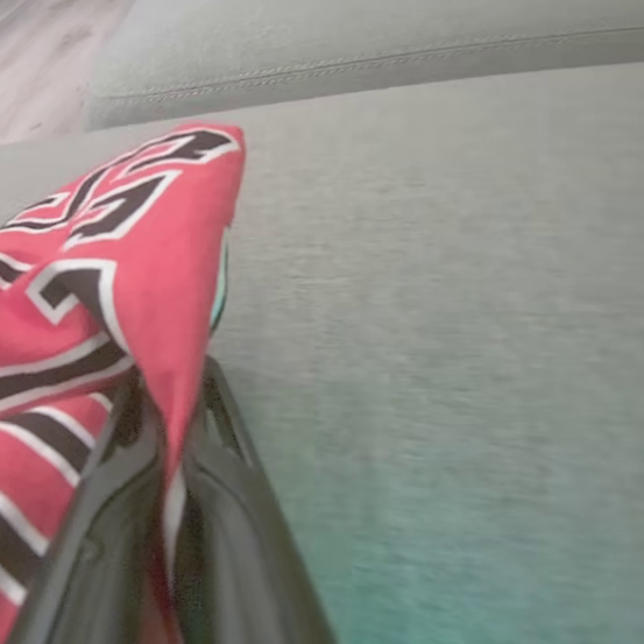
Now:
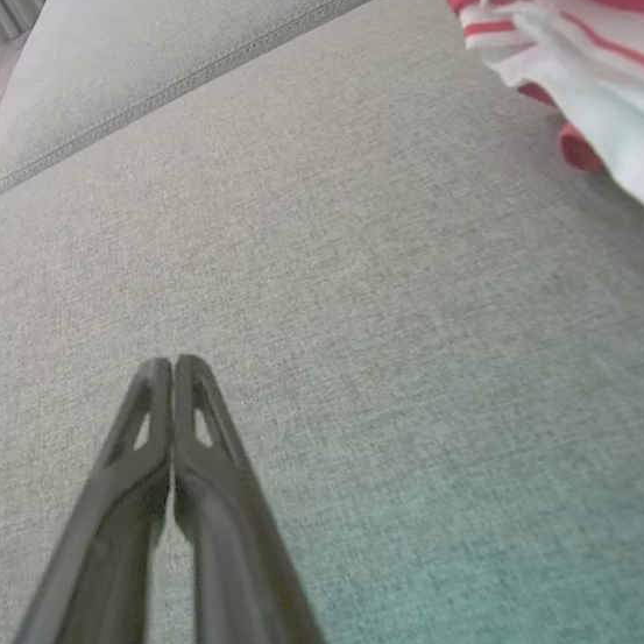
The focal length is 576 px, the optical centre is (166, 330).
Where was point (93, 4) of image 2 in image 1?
out of view
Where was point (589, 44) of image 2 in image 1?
out of view
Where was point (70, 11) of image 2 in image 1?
out of view
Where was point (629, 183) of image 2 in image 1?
out of view
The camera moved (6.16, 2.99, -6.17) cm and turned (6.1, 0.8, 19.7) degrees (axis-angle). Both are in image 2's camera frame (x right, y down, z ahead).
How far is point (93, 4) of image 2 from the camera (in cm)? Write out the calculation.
In image 1: out of view, so can't triangulate
Estimated depth ≈ 79.0 cm
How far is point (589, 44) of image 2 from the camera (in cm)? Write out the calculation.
In image 1: out of view, so can't triangulate
Estimated depth ≈ 12.8 cm
